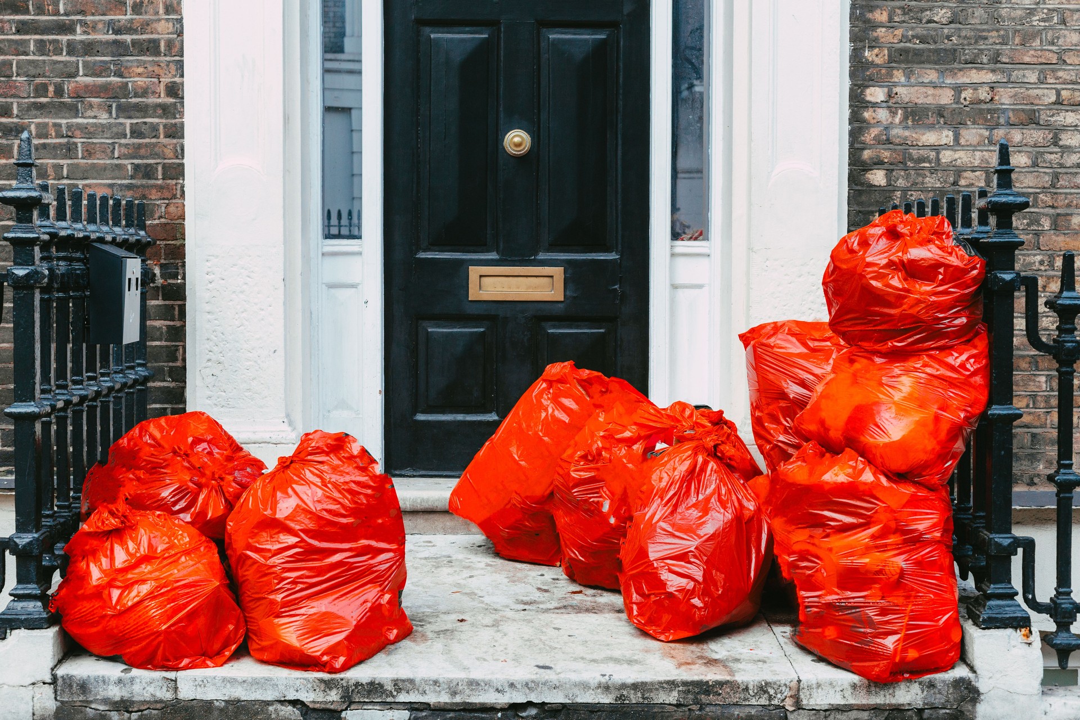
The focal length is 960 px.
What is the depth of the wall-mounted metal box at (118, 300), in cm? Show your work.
Endpoints: (111, 244), (111, 343)
Real size ≈ 33.8 cm
Apparent size = 343 - 244 = 99 px
Distance = focal length × real size / apparent size = 960 × 33.8 / 99 = 327.8 cm
